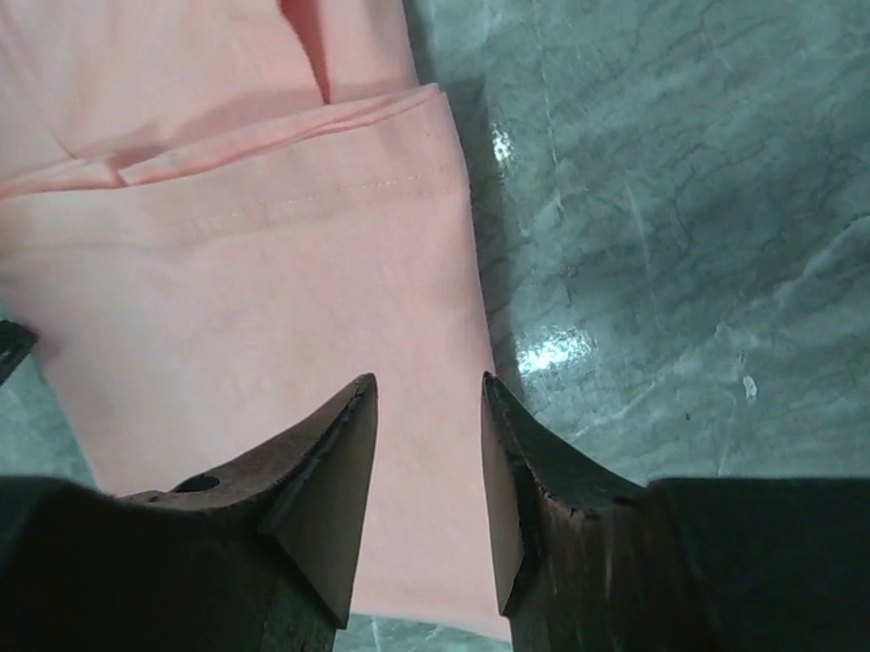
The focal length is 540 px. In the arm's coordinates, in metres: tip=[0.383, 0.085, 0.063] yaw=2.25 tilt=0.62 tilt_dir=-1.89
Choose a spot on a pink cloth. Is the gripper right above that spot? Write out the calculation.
Pink cloth: pixel (237, 237)
Where the gripper would land: (475, 336)
Offset right in the picture ≈ -0.085 m
Offset up in the picture ≈ 0.031 m
Picture right, in the arm's axes = (cos(yaw), sin(yaw)) = (cos(2.25), sin(2.25)) = (-0.628, 0.778)
Picture up, in the arm's axes = (-sin(yaw), cos(yaw)) = (-0.778, -0.628)
Move = offset right × picture right + offset up × picture up = -0.085 × (-0.628, 0.778) + 0.031 × (-0.778, -0.628) = (0.029, -0.086) m
Goal = tip + move = (0.383, 0.085) + (0.029, -0.086) = (0.412, -0.001) m
Distance to move = √(0.029² + (-0.086)²) = 0.091 m
Lined up (within 0.02 m)? 0.091 ≥ 0.02, so no
